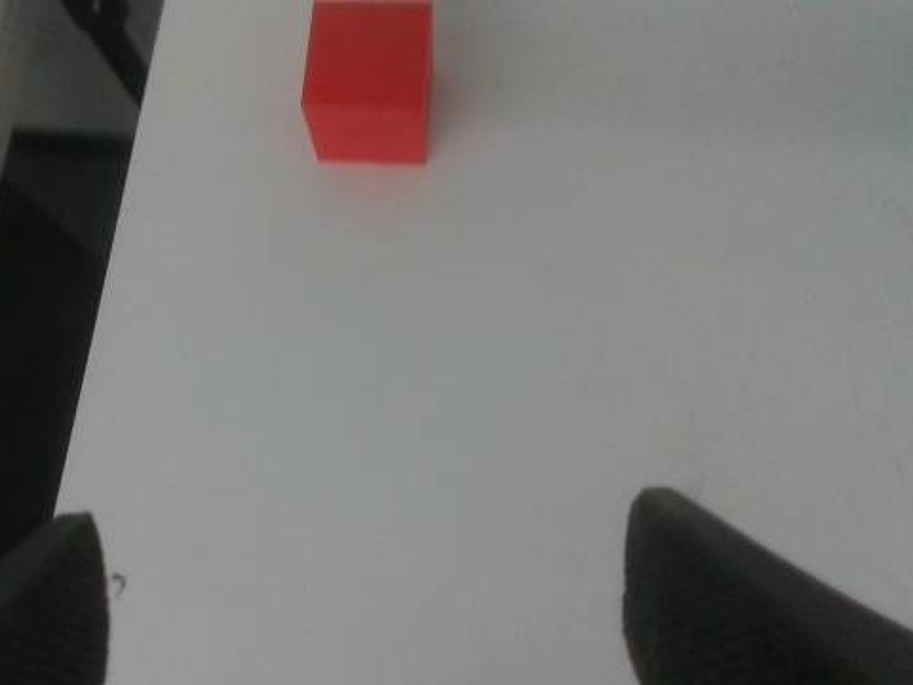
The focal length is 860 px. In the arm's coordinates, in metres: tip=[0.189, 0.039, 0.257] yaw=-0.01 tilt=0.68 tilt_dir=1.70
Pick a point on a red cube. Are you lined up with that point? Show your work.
Red cube: at (369, 80)
Where the gripper would land if lowered straight down: (436, 580)
Offset right in the picture ≈ -0.010 m
Offset up in the picture ≈ 0.191 m
Picture right, in the arm's axes = (cos(yaw), sin(yaw)) = (cos(-0.01), sin(-0.01)) = (1.000, -0.010)
Picture up, in the arm's axes = (-sin(yaw), cos(yaw)) = (0.010, 1.000)
Move = offset right · picture right + offset up · picture up = -0.010 · (1.000, -0.010) + 0.191 · (0.010, 1.000) = (-0.008, 0.191) m
Target = tip + move = (0.189, 0.039) + (-0.008, 0.191) = (0.181, 0.230) m
Distance to move = √((-0.008)² + 0.191²) = 0.191 m
Lined up (within 0.02 m)? 0.191 ≥ 0.02, so no
